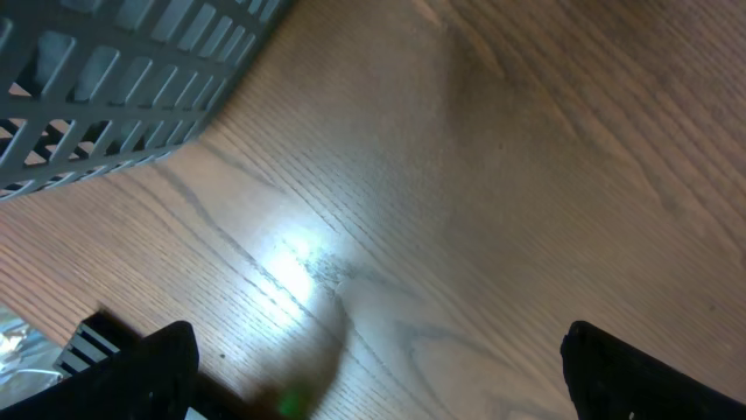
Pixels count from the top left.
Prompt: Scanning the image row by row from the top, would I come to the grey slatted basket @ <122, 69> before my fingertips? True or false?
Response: true

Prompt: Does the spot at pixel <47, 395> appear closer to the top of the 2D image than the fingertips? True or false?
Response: false

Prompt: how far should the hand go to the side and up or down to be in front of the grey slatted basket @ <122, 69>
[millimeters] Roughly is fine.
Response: 111 millimeters to the left; 55 millimeters up

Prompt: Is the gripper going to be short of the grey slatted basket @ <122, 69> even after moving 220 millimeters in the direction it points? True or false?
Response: false

